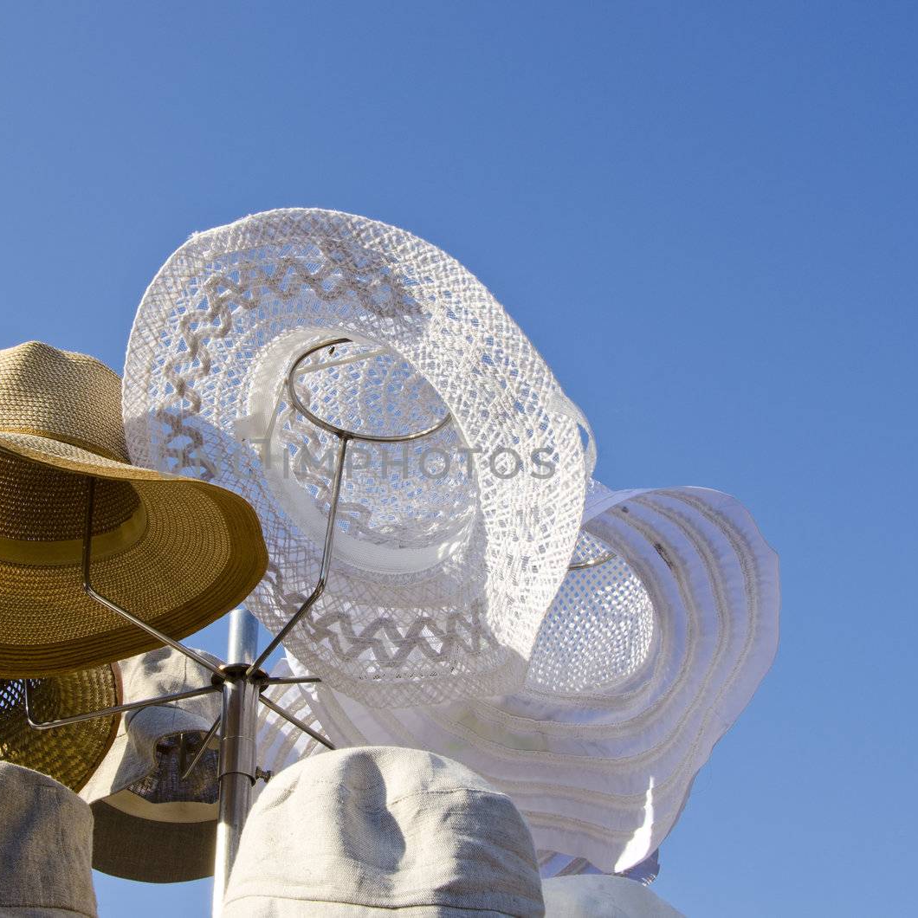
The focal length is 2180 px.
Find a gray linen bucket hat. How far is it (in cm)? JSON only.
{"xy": [158, 781], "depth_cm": 191.2}
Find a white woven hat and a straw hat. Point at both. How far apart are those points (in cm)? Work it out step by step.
White woven hat: pixel (612, 677), depth ~ 195.0 cm
Straw hat: pixel (19, 525), depth ~ 169.9 cm
Gap across the image ~ 51.2 cm
Depth gap = 195.0 - 169.9 = 25.1 cm
Total distance = sqrt(gap across the image**2 + depth gap**2) = sqrt(51.2**2 + 25.1**2) = 57.0 cm
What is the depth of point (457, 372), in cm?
166.0
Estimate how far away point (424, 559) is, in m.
1.753
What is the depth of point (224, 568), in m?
1.641
